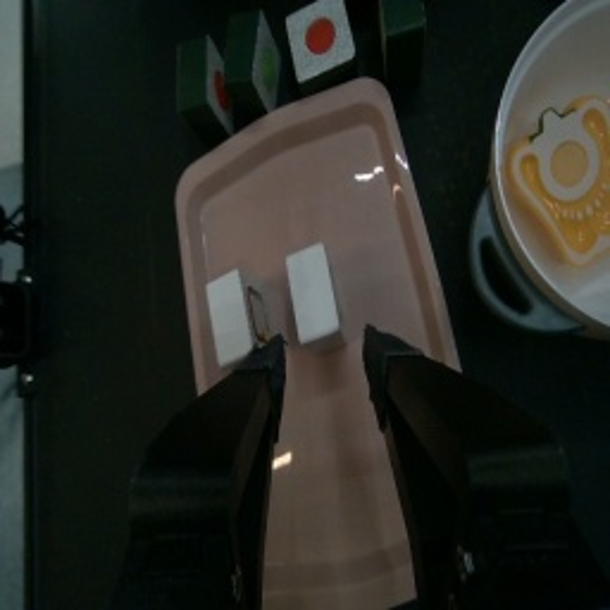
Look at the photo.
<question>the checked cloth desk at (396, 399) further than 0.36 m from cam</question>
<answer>checked cloth desk not found</answer>
